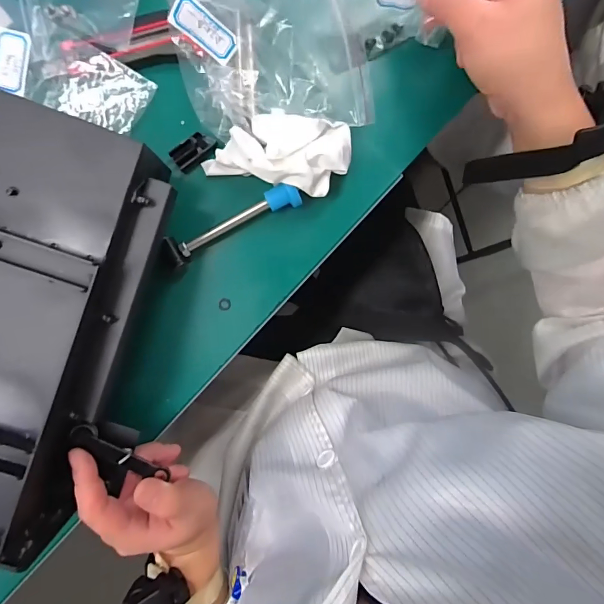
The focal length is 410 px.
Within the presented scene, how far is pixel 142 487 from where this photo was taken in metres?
0.310

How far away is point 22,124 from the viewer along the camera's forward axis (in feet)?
0.886

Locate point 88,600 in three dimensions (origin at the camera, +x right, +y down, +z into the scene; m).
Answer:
(-0.321, 0.448, 0.610)

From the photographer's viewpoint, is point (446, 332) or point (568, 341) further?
point (446, 332)

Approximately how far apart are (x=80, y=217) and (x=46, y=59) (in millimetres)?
180

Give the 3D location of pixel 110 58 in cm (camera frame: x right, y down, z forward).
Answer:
(-16.3, -20.8, 34.6)

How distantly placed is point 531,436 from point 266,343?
1.415ft

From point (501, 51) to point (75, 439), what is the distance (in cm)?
43.9

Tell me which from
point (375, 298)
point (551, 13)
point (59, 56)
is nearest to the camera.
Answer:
point (551, 13)

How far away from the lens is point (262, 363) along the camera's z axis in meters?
0.573

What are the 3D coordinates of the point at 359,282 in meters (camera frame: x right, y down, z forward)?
(0.082, -0.027, 0.576)

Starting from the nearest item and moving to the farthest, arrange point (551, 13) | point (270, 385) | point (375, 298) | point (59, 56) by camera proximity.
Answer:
point (551, 13) → point (59, 56) → point (270, 385) → point (375, 298)

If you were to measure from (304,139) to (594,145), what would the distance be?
0.224 metres

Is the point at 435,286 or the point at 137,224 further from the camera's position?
the point at 435,286

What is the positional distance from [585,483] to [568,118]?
256mm

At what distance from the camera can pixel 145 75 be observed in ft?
1.160

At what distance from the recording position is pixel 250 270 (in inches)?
15.15

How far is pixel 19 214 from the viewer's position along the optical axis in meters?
0.276

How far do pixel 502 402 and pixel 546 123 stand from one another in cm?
30.7

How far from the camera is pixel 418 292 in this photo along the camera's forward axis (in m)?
0.552

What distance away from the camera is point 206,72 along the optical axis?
34.6 centimetres

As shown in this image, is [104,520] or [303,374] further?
[303,374]

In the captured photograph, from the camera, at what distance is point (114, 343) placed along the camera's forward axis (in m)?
0.303
